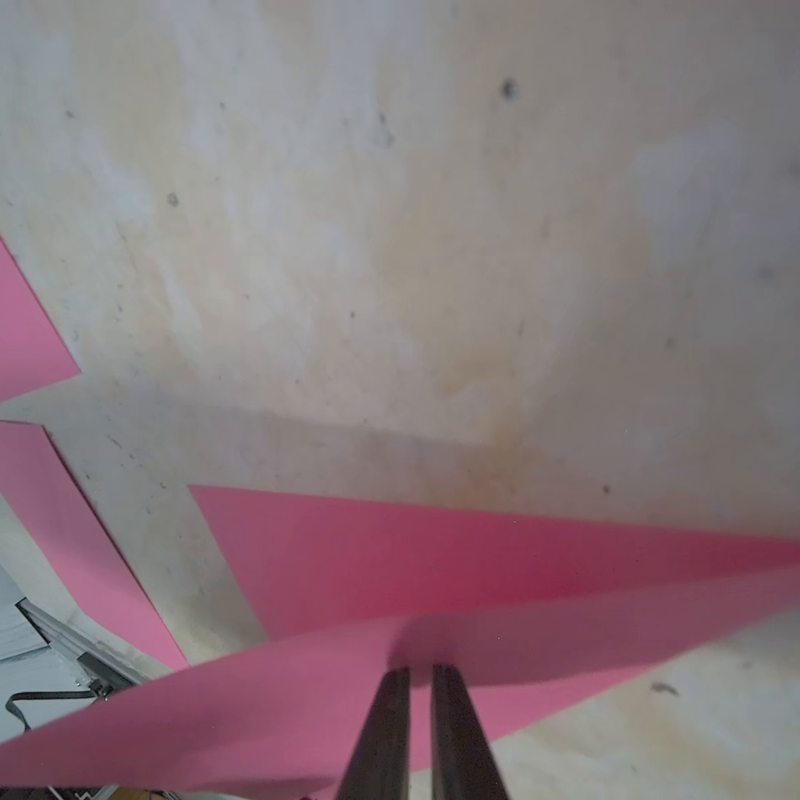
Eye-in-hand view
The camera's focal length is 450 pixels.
Taken left-right from the claw, the pink paper at 13,448 is located 25.1 cm to the left.
The approach depth from the fingertips to the pink paper at 13,448 is about 17.1 cm.
